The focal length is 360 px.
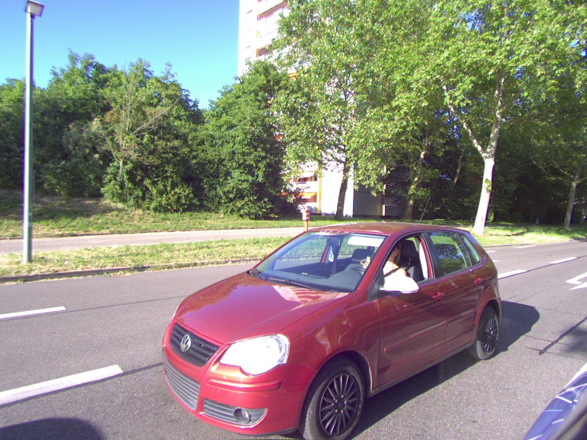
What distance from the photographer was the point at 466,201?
39.7 m

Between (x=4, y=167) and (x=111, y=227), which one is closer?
(x=111, y=227)

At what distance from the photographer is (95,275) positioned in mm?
8747

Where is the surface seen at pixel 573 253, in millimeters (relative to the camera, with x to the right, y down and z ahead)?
(11935, 1369, 16248)

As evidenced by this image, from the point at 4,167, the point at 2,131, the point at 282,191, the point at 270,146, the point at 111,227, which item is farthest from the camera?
the point at 282,191

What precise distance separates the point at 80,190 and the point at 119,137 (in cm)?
342

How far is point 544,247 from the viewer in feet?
63.1

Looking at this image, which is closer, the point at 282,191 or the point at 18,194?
the point at 18,194

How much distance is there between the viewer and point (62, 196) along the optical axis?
1781 cm

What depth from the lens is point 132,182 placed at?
1896cm

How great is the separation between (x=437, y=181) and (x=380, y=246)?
41949 millimetres

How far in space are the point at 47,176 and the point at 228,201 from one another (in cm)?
947

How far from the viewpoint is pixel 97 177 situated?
19070 mm

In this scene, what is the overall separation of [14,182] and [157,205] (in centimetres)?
694

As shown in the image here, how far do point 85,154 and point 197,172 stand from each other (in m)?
6.09

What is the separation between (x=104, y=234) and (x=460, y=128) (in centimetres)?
2552

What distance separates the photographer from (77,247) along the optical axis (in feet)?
36.8

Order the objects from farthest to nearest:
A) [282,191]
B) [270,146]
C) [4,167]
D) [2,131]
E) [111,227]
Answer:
[282,191], [270,146], [2,131], [4,167], [111,227]

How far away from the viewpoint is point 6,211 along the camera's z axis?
15.4 meters

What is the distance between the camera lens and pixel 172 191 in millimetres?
19804

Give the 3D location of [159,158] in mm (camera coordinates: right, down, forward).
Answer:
(-7788, -3418, 20666)

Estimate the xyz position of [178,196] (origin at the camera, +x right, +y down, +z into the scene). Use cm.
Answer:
(-653, -129, 2036)

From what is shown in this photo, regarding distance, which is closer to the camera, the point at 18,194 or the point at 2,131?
the point at 18,194
